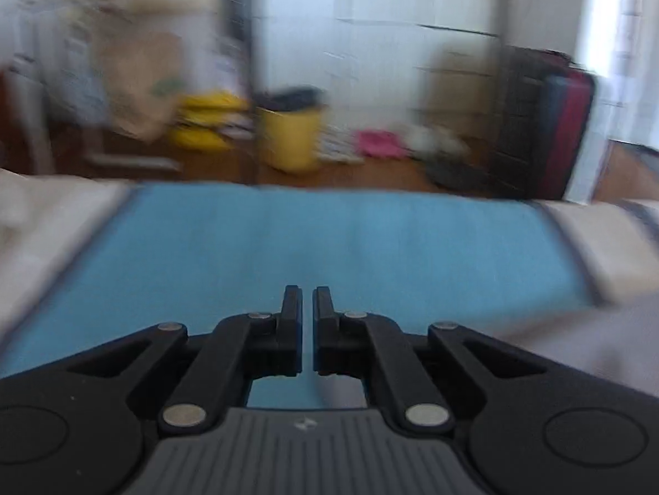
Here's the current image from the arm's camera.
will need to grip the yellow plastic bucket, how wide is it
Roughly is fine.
0.2 meters
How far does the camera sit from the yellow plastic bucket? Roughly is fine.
1.4 meters
